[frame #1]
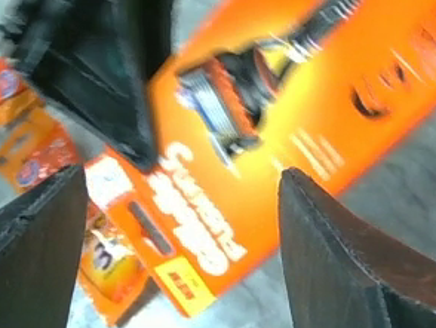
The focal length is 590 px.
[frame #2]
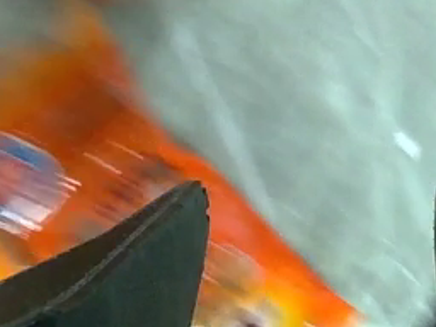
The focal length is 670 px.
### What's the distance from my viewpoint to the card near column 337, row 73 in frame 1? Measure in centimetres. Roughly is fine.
25

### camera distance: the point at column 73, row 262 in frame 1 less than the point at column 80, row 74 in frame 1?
yes

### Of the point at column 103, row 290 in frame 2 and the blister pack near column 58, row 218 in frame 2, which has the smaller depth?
point at column 103, row 290 in frame 2

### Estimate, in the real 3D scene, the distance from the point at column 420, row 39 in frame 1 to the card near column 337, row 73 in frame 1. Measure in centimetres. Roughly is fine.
4

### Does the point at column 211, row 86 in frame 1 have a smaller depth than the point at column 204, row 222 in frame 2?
no

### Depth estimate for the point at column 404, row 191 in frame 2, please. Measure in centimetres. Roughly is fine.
31

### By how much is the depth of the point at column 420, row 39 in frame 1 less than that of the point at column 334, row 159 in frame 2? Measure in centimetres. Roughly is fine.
5

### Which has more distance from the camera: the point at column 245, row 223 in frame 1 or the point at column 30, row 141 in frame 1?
point at column 30, row 141 in frame 1

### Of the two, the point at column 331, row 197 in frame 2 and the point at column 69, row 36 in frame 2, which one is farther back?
point at column 331, row 197 in frame 2

